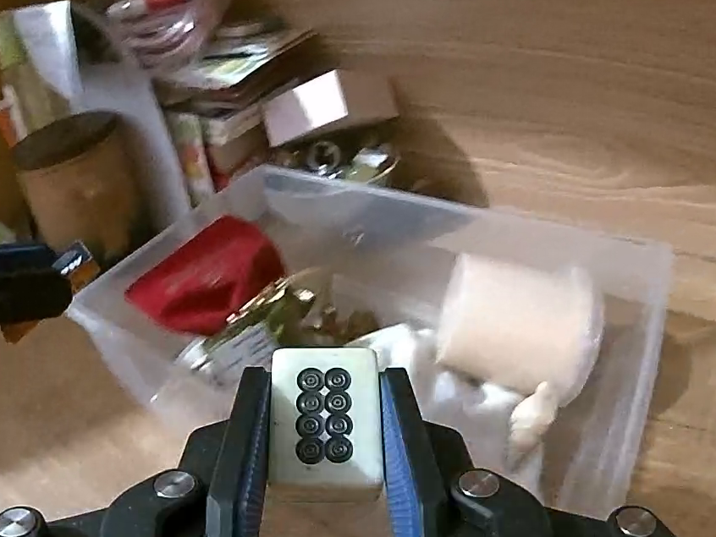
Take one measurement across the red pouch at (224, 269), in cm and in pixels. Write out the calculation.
True span ~ 7.3 cm
Edges: (155, 322), (266, 238)
Apparent span = sqrt((266 - 155)**2 + (322 - 238)**2) = 139 px
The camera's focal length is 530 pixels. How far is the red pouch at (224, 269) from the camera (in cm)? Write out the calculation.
Distance from the camera = focal length * true span / apparent span = 530 * 7.3 / 139 = 27.8 cm
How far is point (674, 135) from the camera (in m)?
0.279
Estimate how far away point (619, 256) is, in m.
0.223
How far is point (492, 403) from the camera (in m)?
0.204
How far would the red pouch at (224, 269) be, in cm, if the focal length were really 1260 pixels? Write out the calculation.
Distance from the camera = focal length * true span / apparent span = 1260 * 7.3 / 139 = 66.2 cm
